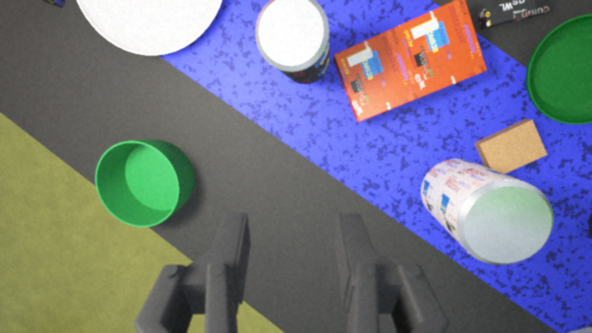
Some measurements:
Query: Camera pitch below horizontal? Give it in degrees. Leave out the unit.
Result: 77
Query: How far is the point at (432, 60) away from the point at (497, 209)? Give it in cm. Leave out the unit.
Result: 14.9
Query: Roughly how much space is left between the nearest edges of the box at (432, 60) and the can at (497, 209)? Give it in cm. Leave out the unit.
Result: 7.9
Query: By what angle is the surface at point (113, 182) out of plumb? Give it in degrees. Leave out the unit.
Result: 4
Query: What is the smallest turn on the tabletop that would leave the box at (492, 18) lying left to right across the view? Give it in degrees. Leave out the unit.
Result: 13
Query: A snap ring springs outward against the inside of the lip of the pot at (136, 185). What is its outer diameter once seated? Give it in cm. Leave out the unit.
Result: 9.7
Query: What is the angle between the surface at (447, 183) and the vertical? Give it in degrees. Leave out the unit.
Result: 0
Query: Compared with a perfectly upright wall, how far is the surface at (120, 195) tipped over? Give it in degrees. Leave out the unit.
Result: 5
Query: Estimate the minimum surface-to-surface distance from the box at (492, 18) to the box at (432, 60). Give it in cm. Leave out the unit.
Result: 2.2
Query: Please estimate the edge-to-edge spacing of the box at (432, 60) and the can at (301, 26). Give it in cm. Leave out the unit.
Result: 0.4
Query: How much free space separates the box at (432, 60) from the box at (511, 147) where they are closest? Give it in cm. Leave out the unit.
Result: 7.0
